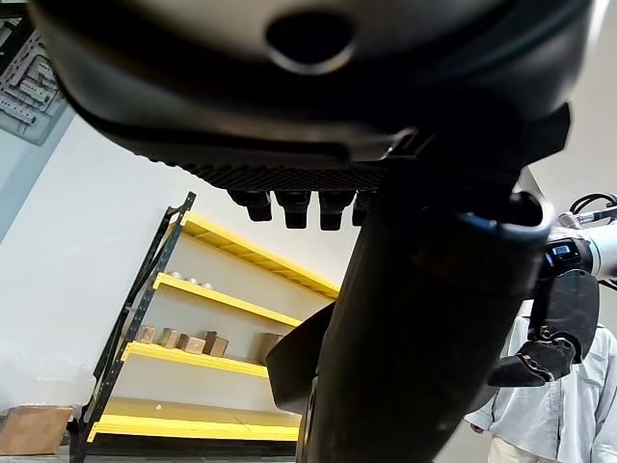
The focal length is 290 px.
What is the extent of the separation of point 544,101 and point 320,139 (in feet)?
0.15

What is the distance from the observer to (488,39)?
0.05 metres

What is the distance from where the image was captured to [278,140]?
62mm

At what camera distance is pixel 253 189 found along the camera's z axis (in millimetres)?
97

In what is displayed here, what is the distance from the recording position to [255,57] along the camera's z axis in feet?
0.17

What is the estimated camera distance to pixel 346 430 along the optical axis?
0.10 metres

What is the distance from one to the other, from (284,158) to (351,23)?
0.100 feet

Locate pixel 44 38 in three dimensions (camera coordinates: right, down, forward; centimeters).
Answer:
(-4.5, -3.4, 4.7)

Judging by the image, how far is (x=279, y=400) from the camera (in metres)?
0.24

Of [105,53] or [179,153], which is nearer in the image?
[105,53]

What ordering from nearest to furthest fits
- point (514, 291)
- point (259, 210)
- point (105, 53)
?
point (105, 53) → point (514, 291) → point (259, 210)

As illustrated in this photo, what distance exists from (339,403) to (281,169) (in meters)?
0.08

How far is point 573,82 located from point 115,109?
91 millimetres

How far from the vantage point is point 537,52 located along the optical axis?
0.163ft

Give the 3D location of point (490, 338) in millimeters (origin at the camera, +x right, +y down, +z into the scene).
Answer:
(44, 24, 76)

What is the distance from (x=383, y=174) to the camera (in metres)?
0.07

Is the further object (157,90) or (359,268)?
(359,268)

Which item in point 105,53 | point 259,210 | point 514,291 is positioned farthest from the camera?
point 259,210

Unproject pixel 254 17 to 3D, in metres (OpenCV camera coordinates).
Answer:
(-0.010, -0.036, 0.046)

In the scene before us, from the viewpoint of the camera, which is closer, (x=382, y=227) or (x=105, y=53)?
(x=105, y=53)

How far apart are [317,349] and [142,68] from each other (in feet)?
0.67

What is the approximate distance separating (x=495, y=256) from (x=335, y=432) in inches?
3.35

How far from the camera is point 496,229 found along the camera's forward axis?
65 mm
